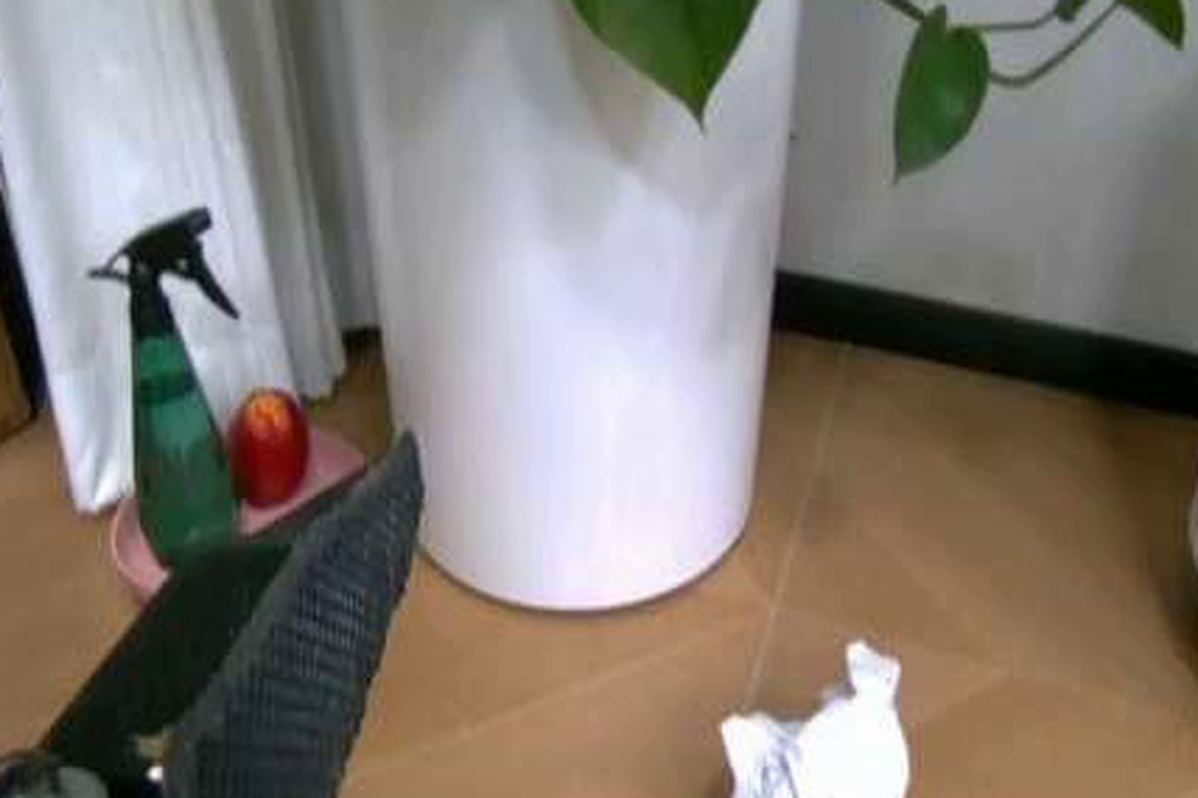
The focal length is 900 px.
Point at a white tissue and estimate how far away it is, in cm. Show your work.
Position in the image: (824, 777)
Edge pixels: (734, 777), (907, 765)
Apparent size = sqrt((907 - 734)^2 + (777 - 765)^2) = 173 px
True size ≈ 11.9 cm
Distance = focal length * true size / apparent size = 900 * 11.9 / 173 = 61.9 cm
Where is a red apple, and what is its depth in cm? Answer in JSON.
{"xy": [270, 441], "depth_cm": 81.9}
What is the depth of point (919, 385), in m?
1.086
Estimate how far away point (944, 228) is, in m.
1.086
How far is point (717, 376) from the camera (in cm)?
74.5
